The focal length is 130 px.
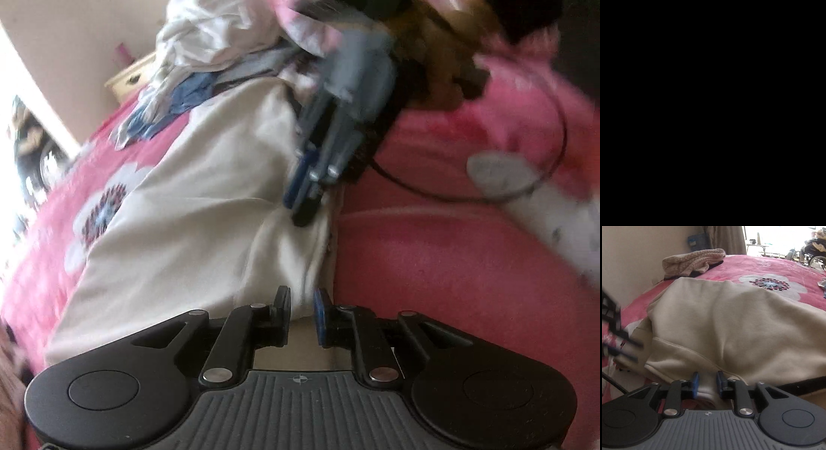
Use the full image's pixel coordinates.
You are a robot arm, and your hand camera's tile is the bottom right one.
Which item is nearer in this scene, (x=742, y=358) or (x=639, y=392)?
(x=639, y=392)

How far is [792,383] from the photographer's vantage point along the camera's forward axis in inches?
4.16

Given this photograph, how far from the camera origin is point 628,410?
46mm

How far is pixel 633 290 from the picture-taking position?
1082mm

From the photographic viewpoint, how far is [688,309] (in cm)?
23.2

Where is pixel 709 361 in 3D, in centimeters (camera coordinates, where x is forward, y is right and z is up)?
(15.8, -0.5, -3.0)

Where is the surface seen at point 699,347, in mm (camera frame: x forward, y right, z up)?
(175, -20, -13)

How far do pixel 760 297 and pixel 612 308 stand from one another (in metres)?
0.243

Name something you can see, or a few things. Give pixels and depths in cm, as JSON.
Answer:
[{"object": "wall", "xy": [623, 260], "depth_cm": 85.0}, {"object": "knitted beige garment", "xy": [692, 262], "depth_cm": 50.1}, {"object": "cream garment", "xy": [744, 329], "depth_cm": 18.0}, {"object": "pink flowered bedspread", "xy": [744, 266], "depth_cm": 55.3}]

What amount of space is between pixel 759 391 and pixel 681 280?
0.949 feet

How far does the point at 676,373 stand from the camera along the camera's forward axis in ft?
0.479

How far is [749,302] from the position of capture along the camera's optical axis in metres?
0.215

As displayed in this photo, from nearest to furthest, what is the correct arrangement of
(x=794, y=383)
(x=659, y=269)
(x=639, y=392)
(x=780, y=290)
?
1. (x=639, y=392)
2. (x=794, y=383)
3. (x=780, y=290)
4. (x=659, y=269)

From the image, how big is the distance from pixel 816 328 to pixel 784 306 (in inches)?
2.77

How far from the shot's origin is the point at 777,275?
0.431 metres

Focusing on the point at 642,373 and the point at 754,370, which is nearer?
the point at 754,370

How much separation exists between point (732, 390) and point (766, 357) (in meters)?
0.066

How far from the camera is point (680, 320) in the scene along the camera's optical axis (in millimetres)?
215
